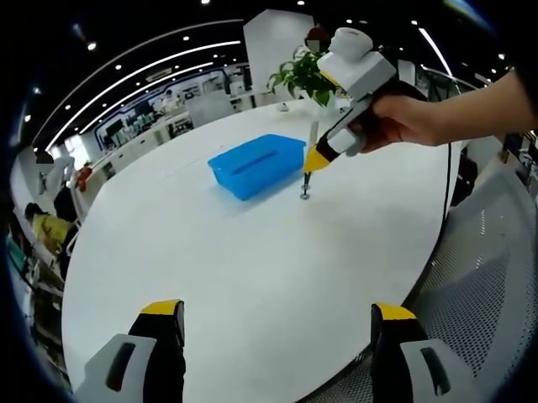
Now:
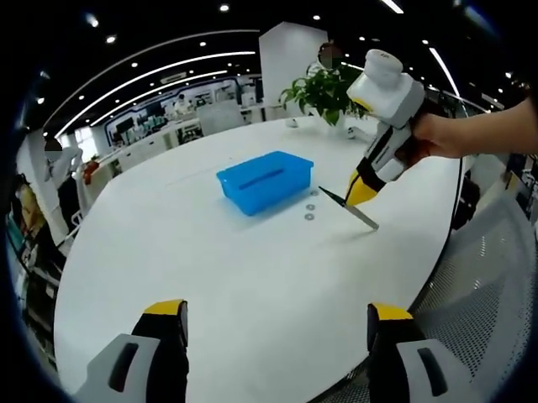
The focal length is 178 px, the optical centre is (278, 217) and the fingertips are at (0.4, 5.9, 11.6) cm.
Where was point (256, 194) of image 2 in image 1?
[250, 178]
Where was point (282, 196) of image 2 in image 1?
[275, 178]
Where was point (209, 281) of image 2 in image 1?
[206, 272]
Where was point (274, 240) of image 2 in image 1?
[270, 223]
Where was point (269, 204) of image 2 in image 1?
[263, 187]
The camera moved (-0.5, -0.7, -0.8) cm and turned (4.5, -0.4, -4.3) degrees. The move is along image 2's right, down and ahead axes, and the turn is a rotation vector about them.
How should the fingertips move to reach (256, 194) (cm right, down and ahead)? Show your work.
Same point in image 1: (250, 178)
Lens distortion: small
Without the rotation = (250, 178) rotated by (-4.5, 0.4, 4.3) degrees = (254, 191)
Parallax in y = 191 - 194 = -3 px, too small to triangulate
Estimated depth ≈ 28.9 cm
Right of the camera = (x - centre x) · depth / focal length = (256 - 278) · 28.9 / 178 = -3.6 cm
Down from the camera = (y - centre y) · depth / focal length = (194 - 217) · 28.9 / 178 = -3.7 cm
Offset = (right, down, depth) - fingertips = (-3.6, -3.7, 28.9) - (0.4, 5.9, 11.6) = (-4.0, -9.6, 17.3) cm
Between the fingers? no
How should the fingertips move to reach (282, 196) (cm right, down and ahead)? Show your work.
Same point in image 1: (275, 178)
Lens distortion: small
Without the rotation = (275, 178) rotated by (-4.5, 0.4, 4.3) degrees = (279, 192)
Parallax in y = 192 - 196 = -4 px, too small to triangulate
Estimated depth ≈ 33.0 cm
Right of the camera ≈ 0.6 cm
Down from the camera ≈ -4.0 cm
Offset = (right, down, depth) - fingertips = (0.6, -4.0, 33.0) - (0.4, 5.9, 11.6) = (0.2, -9.9, 21.4) cm
Between the fingers? no
